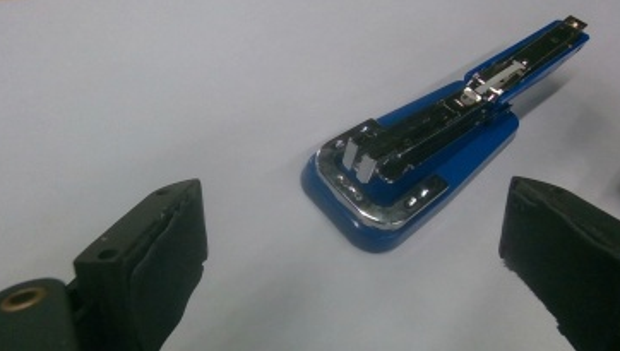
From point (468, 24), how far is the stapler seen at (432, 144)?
7.1 in.
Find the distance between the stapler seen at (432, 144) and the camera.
6.8 in.
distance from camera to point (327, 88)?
9.0 in.
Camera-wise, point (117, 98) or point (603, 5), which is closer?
Point (117, 98).
